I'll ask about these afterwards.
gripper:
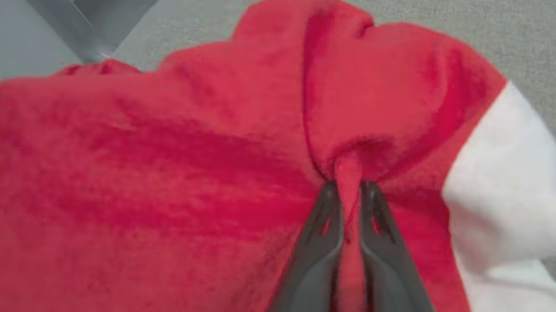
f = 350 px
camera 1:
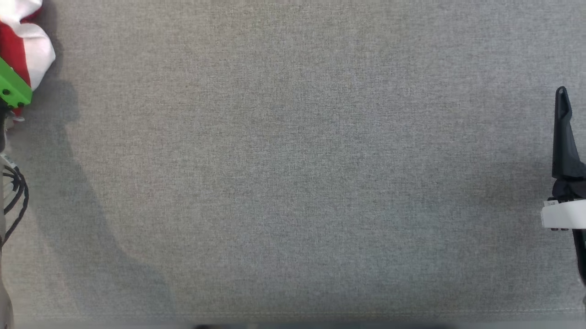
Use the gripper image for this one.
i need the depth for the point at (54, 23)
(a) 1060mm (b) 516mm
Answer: (b) 516mm
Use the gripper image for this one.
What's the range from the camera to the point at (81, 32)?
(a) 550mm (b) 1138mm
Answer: (a) 550mm
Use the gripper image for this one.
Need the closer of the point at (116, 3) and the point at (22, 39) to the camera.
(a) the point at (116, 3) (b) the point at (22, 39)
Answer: (b) the point at (22, 39)
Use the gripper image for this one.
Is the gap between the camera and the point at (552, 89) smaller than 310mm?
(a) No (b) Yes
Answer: (b) Yes
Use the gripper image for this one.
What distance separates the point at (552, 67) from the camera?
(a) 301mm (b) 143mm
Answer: (b) 143mm
